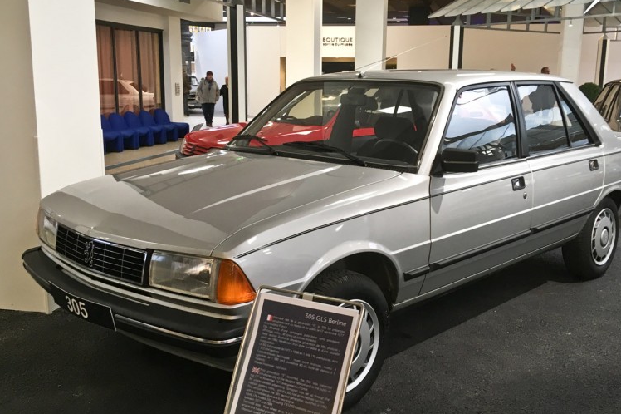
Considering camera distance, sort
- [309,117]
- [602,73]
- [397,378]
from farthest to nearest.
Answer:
1. [602,73]
2. [309,117]
3. [397,378]

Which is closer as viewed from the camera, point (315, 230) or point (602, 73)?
point (315, 230)

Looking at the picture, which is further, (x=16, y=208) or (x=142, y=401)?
(x=16, y=208)

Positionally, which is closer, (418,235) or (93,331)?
(418,235)

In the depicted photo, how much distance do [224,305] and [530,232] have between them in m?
2.32

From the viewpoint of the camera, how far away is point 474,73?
397 centimetres

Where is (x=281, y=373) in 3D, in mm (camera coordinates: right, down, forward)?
(-94, 534, 2114)

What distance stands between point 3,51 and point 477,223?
303 centimetres

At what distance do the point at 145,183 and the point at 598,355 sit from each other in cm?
273

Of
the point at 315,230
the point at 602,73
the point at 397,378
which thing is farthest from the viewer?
the point at 602,73

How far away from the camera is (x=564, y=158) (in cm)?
437

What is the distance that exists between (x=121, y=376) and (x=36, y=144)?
5.29 feet

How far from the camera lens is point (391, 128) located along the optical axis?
11.9ft

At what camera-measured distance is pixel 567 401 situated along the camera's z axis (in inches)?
128

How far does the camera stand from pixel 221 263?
8.37 ft

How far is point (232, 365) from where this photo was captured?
2683 millimetres

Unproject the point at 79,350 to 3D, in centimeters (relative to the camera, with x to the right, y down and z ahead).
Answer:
(-133, 82, 382)

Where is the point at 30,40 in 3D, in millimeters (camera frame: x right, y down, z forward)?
(-1685, -1001, 4062)

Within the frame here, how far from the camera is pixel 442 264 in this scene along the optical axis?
3.51 m

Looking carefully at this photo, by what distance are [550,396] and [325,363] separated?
1.75 m

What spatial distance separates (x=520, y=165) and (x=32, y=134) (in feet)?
9.89

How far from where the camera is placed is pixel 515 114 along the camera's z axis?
4.05 metres

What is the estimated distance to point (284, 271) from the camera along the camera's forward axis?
106 inches
